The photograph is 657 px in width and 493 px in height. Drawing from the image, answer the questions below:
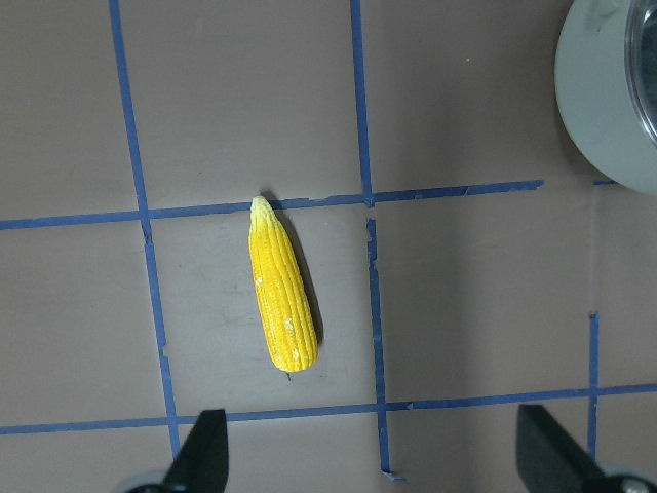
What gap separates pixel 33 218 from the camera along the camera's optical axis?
19.97 inches

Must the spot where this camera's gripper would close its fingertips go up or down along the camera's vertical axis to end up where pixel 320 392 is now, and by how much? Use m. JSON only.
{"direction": "down", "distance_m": 0.109}

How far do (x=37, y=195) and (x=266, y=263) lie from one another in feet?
0.84

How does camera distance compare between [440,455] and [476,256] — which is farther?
[440,455]

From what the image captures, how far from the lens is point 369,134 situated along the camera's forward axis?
0.49m

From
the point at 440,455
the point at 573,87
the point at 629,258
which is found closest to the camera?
the point at 573,87

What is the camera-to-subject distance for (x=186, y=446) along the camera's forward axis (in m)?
0.12

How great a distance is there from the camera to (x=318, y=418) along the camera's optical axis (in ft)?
1.79

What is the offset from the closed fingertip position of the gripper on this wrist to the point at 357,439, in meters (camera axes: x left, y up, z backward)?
(-0.017, -0.166, -0.390)

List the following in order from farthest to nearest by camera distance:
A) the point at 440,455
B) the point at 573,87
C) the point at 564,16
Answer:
the point at 440,455 > the point at 564,16 > the point at 573,87

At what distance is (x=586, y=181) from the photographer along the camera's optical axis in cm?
49.7

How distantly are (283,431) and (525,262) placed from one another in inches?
13.07

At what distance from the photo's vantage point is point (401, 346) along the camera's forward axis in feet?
1.74

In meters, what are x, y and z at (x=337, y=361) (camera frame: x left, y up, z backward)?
(-0.005, -0.130, -0.534)

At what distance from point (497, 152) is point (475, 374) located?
0.25 meters

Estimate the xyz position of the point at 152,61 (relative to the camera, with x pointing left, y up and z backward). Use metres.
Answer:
(0.182, 0.186, -0.479)

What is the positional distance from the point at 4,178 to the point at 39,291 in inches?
4.95

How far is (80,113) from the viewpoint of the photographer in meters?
0.49

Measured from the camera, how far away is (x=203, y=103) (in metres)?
0.49

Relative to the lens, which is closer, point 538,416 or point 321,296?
point 538,416

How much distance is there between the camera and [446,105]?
484mm

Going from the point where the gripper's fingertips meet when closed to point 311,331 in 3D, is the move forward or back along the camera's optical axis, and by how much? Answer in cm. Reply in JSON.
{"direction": "forward", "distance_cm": 35.1}

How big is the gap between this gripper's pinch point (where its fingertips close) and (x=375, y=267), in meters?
0.36

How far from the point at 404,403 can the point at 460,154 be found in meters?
0.28

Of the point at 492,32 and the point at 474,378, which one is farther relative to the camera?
the point at 474,378

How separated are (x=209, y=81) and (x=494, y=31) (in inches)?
11.39

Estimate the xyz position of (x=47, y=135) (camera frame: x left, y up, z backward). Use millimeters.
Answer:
(296, 115, -492)
